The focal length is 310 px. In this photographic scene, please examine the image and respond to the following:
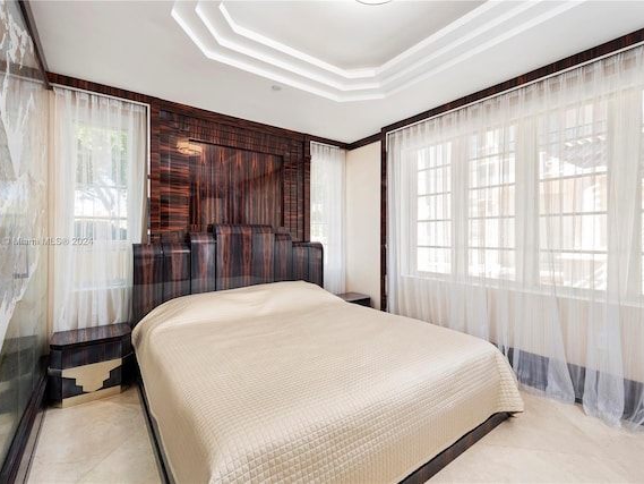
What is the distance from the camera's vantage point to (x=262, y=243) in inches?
124

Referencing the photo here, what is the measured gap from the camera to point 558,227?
2303mm

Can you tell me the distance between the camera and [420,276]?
3.28 meters

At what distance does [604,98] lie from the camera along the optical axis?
2113mm

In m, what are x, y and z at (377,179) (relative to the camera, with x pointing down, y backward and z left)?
(-0.75, -3.76, -0.66)

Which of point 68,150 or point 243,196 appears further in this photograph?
point 243,196

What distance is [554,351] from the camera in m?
2.32

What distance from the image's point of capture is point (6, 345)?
129 centimetres

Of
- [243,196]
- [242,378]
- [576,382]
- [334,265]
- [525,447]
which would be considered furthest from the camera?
[334,265]

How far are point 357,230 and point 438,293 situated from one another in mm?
1341

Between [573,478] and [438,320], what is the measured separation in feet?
5.18

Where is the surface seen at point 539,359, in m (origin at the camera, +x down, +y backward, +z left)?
(0.90, -2.42, -1.66)

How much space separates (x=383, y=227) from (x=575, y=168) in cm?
180

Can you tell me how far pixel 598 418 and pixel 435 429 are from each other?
53.8 inches

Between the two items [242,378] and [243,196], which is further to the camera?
[243,196]

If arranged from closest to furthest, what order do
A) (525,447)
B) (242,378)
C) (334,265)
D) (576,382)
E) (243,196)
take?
(242,378)
(525,447)
(576,382)
(243,196)
(334,265)

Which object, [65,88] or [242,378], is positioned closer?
[242,378]

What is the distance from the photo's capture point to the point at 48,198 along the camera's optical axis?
7.37ft

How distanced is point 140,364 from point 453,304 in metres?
2.62

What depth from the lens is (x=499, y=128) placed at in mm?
2631

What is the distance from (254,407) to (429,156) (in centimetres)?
283

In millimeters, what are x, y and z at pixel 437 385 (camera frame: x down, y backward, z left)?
(697, -1516, -556)

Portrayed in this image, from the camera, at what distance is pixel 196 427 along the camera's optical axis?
1068 mm
